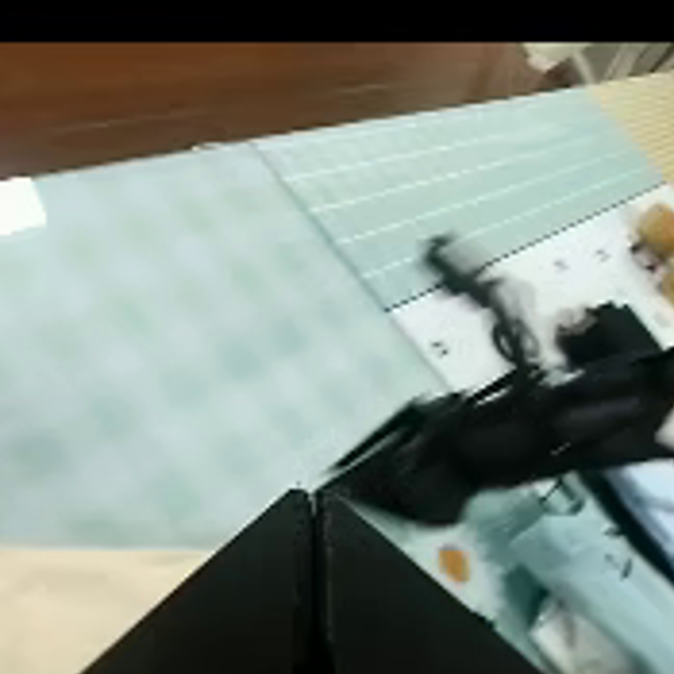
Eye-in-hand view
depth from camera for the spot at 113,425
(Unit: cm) 71
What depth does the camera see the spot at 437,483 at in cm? 76
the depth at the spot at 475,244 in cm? 128
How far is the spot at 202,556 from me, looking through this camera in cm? 69
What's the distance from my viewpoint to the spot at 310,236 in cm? 104
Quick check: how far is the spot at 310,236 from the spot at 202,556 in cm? 45
